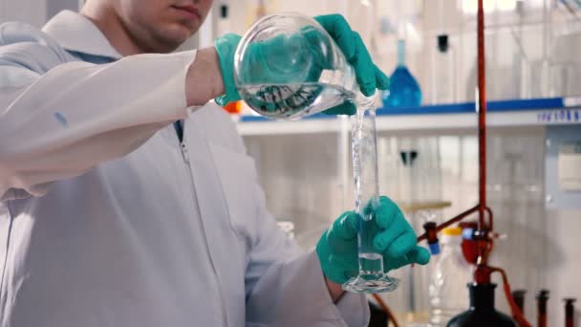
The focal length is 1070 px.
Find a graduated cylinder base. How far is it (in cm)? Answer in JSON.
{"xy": [371, 283], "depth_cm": 116.6}
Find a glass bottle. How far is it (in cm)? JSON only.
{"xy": [402, 84], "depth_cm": 206.7}
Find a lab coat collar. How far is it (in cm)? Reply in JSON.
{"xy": [79, 34], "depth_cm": 135.6}
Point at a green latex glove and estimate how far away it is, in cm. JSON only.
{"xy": [287, 70], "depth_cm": 99.7}
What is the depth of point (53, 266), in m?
1.253
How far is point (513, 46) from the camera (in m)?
2.133
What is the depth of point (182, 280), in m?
1.328
